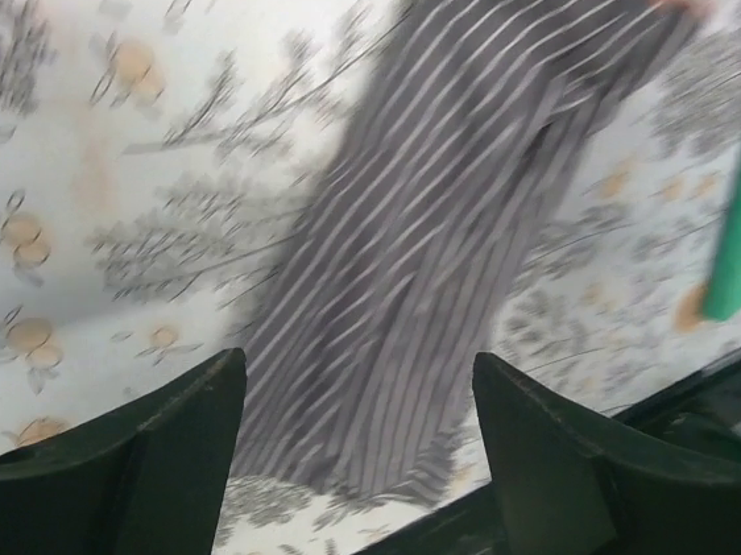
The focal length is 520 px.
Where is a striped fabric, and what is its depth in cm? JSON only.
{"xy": [500, 73], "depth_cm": 17.2}
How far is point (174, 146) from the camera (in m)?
0.166
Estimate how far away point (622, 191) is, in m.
0.263
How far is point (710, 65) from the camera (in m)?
0.250
